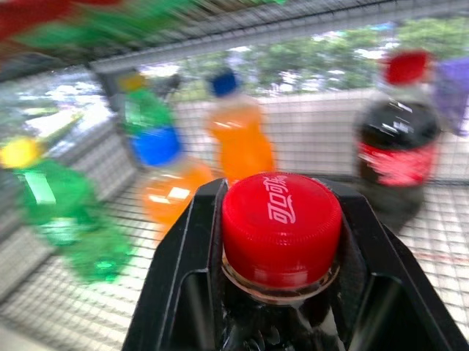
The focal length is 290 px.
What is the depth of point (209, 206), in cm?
7.4
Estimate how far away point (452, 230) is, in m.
0.274
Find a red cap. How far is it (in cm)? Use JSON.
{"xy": [282, 227], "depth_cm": 6.6}
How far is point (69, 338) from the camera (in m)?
0.282
